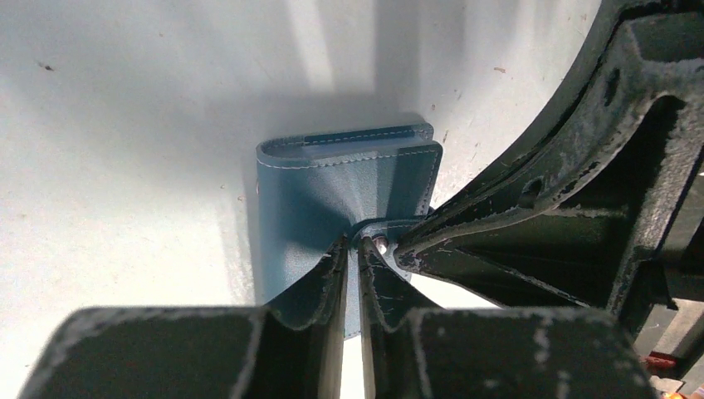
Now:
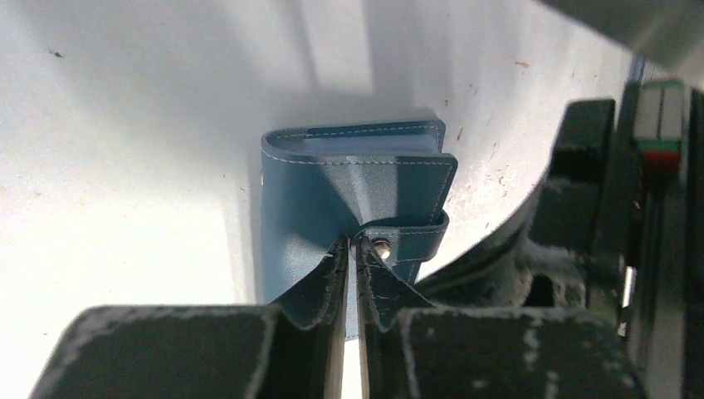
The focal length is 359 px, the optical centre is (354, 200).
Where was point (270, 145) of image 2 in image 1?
[264, 153]
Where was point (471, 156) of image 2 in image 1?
[455, 157]
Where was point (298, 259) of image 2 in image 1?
[297, 263]
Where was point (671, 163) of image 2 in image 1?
moved
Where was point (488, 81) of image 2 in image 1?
[470, 85]
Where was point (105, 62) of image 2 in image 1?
[99, 75]
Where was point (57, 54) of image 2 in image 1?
[48, 67]
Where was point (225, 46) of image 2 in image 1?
[222, 57]
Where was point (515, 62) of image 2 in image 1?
[494, 68]
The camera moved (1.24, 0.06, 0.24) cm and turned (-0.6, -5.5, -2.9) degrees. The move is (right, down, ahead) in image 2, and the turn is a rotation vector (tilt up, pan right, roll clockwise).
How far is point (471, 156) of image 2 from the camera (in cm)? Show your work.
Match in image 1: (455, 157)
Lens distortion: small
Corrected for the turn = (455, 157) rotated by (0.6, 5.5, 2.9) degrees = (496, 158)
Disparity in x = 496 - 471 = 25 px
Pixels from centre = 496 - 354 = 142 px
Depth = (focal length * move right - pixels from centre * move ahead) / disparity = (359 * 1.24 - 142 * 0.24) / 25 = (445.16 - 34.08) / 25 = 411.08 / 25 = 16.4 cm
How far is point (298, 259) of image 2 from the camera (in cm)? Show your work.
Match in image 1: (297, 263)
Lens distortion: small
Corrected for the turn = (297, 263) rotated by (0.6, 5.5, 2.9) degrees = (329, 256)
Disparity in x = 329 - 298 = 31 px
Pixels from centre = 329 - 354 = -25 px
Depth = (focal length * move right - pixels from centre * move ahead) / disparity = (359 * 1.24 - (-25) * 0.24) / 31 = (445.16 - (-6)) / 31 = 451.16 / 31 = 14.6 cm
